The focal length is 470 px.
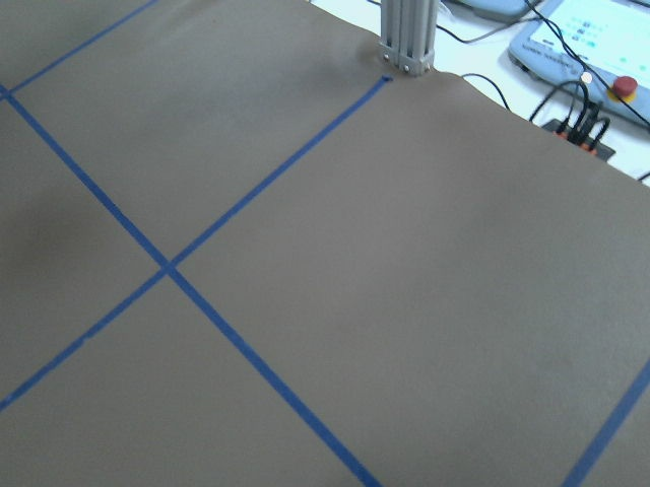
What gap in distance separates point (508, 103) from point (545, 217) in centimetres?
28.3

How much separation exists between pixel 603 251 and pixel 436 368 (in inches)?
7.99

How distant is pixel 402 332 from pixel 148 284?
26.0 cm

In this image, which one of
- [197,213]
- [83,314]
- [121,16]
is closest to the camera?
[83,314]

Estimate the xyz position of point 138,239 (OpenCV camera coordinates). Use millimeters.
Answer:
(-204, -2, 511)

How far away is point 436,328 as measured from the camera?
43.1cm

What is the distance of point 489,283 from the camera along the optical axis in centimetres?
44.7

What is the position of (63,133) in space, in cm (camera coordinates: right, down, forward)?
(-34.0, -14.1, 60.7)

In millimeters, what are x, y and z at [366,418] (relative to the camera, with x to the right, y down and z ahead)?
(34, 149, 397)

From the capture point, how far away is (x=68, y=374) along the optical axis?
44.1 centimetres

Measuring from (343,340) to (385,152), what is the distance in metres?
0.23

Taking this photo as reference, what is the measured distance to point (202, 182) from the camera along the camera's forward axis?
543mm

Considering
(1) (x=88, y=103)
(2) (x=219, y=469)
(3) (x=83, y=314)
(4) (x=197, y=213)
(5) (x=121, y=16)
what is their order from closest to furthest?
(2) (x=219, y=469) → (3) (x=83, y=314) → (4) (x=197, y=213) → (1) (x=88, y=103) → (5) (x=121, y=16)

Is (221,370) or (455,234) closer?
(221,370)

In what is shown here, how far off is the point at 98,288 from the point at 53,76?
0.37 m

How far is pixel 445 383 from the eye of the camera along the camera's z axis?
40.6 cm

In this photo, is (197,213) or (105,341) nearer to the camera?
(105,341)

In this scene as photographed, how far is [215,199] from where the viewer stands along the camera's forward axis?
20.81 inches

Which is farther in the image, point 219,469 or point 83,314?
point 83,314

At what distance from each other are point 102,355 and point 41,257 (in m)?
0.15

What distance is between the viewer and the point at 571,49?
686 millimetres

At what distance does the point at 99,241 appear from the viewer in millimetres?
515

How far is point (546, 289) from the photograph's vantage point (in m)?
0.44
